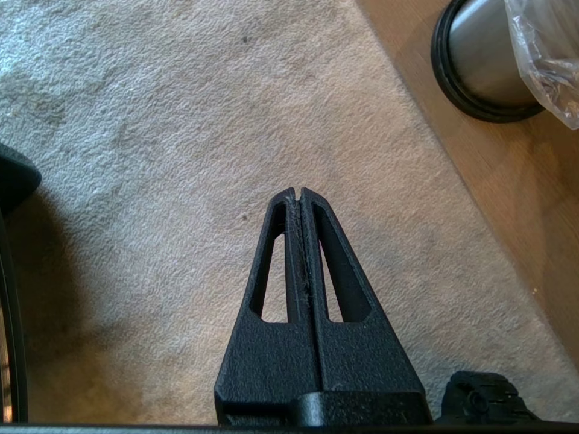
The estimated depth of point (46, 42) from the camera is 23.9 inches.
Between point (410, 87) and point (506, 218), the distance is 10.6 inches.
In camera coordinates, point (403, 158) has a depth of 25.9 inches.
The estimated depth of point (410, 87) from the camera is 26.0 inches.
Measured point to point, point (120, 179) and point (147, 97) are 5.4 inches apart.
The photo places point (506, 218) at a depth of 26.5 inches.
